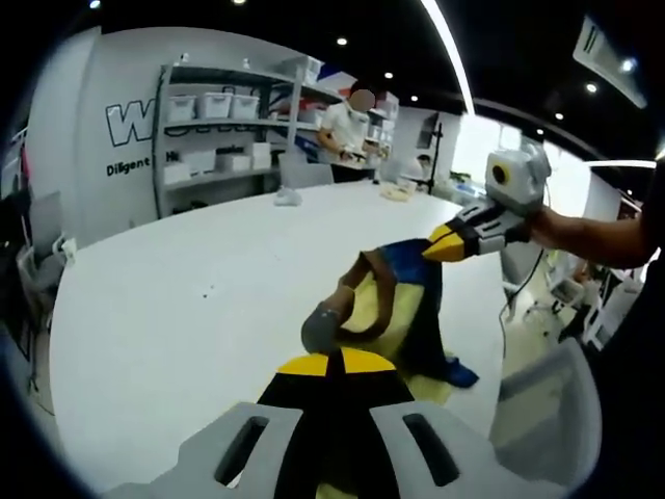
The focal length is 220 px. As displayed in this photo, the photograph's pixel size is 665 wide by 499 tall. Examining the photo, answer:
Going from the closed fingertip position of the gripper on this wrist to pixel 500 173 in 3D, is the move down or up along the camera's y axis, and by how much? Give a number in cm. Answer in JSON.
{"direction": "up", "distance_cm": 13.9}

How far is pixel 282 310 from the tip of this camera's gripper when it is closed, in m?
0.316

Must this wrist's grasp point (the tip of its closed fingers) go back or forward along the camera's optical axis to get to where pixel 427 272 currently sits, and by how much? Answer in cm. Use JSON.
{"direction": "forward", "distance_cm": 10.4}

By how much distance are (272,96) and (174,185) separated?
189.3 centimetres

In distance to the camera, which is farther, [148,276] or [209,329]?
[148,276]

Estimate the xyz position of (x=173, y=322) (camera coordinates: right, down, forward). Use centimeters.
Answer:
(-31.2, 14.1, 31.9)

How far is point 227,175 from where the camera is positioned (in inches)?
75.34

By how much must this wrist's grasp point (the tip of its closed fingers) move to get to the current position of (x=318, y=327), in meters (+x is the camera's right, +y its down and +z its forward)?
(-0.008, -0.006, -0.004)

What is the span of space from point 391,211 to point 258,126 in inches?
94.26

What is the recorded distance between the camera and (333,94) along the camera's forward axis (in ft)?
8.067

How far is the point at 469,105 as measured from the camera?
336.0 cm

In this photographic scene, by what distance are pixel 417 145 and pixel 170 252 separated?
2.379 m

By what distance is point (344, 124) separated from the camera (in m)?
1.517

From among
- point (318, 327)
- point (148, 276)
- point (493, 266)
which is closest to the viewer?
point (318, 327)

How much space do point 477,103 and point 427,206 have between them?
14.354 feet

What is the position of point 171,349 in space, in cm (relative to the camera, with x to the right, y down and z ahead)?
(-28.1, 17.2, 26.9)

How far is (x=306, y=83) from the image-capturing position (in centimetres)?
208.6

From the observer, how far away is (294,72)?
80.16 inches

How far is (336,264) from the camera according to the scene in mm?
596

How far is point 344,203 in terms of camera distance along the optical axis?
115.9 centimetres

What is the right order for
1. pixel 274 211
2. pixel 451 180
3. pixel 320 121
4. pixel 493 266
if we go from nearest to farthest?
pixel 493 266 → pixel 274 211 → pixel 320 121 → pixel 451 180

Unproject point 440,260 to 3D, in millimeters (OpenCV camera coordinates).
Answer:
(114, 12, 224)

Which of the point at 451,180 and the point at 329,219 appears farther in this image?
the point at 451,180

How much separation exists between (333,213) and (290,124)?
1.788m

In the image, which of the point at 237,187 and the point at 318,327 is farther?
the point at 237,187

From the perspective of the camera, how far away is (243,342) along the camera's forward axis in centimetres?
32.8

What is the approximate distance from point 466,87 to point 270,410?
14.350 ft
